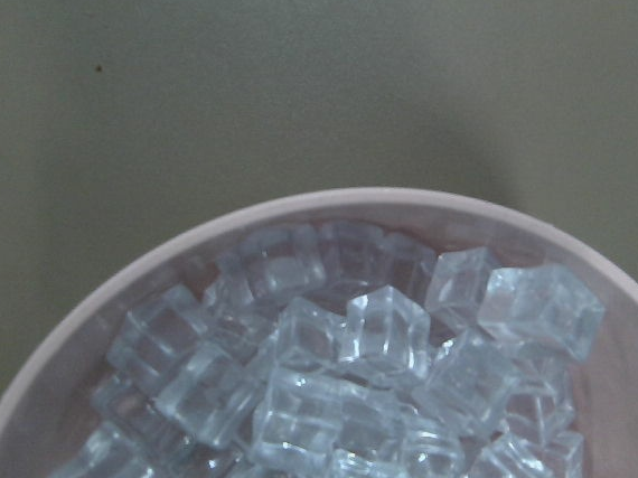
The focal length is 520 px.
Which of the spot at (148,225) and the ice near (385,334) is the camera farther from? -> The spot at (148,225)
Of the spot at (86,45) and the spot at (453,340), which sits deeper in the scene? -> The spot at (86,45)
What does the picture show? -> A pale pink round container filled with clear, ice-like cubes sits on a plain greyish surface.
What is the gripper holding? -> No gripper is visible in the photo, so nothing can be seen being held.
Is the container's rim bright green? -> No, the rim is pale pink.
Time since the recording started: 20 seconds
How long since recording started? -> It has been 20 seconds since the recording started.
Depth of the spot at (399,11) from the viewer? -> Roughly 8.2 inches
